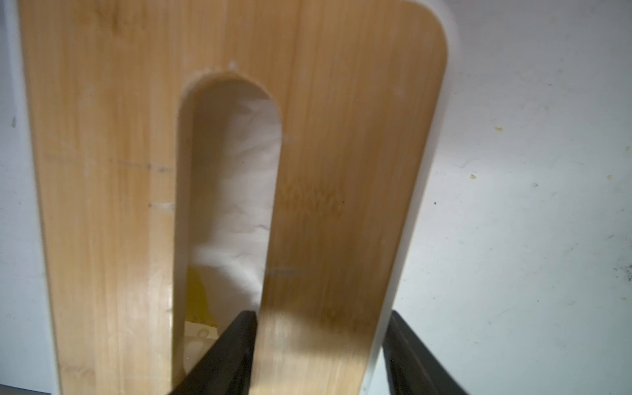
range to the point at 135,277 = 0.08 m
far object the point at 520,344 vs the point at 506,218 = The point at 520,344
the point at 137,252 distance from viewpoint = 0.08 m
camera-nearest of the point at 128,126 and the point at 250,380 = The point at 128,126
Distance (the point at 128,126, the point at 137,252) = 0.04 m
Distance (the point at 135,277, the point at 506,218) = 0.23 m
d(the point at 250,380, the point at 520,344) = 0.27 m
